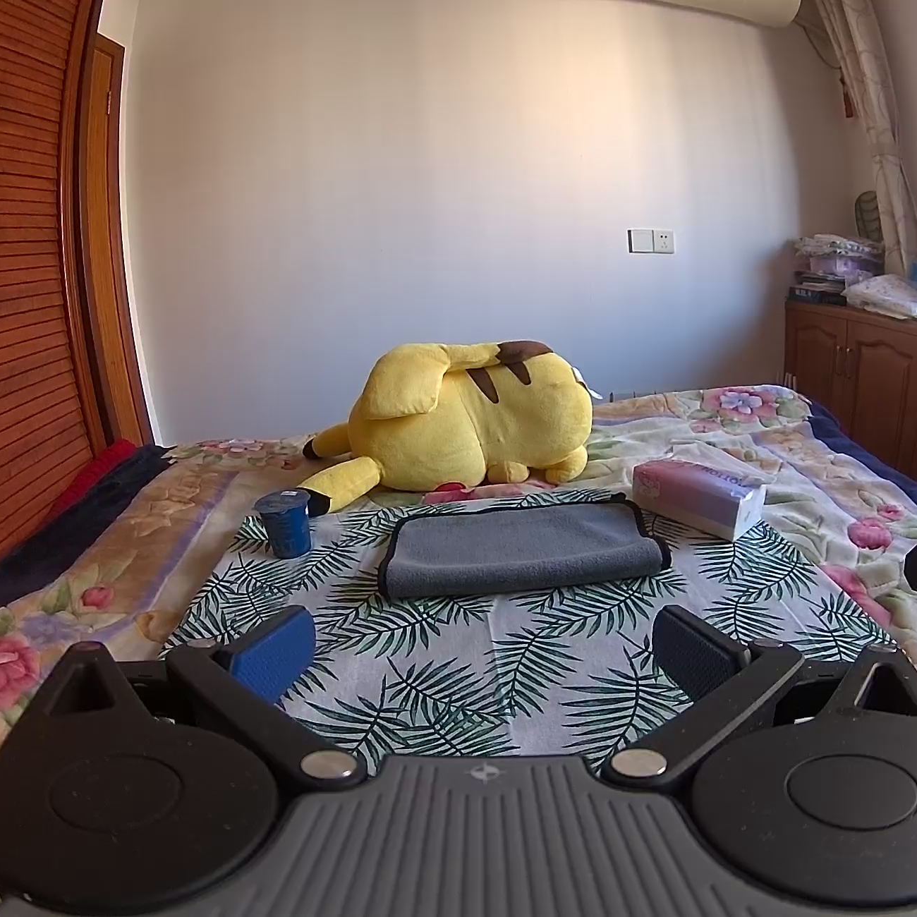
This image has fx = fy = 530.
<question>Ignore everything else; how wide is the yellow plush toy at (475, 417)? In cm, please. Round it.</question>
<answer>Maybe 22 cm.</answer>
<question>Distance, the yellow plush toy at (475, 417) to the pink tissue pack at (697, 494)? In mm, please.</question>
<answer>358 mm or so.</answer>
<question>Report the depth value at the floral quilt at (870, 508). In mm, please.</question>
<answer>It's roughly 638 mm from the lens.</answer>
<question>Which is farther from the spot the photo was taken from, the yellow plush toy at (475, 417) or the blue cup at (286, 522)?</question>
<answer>The yellow plush toy, I'd say.</answer>
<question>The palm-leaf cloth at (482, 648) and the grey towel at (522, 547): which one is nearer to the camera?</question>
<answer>The nearer one is the palm-leaf cloth.</answer>
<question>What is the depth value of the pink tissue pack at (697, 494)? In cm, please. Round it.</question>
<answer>58 cm.</answer>
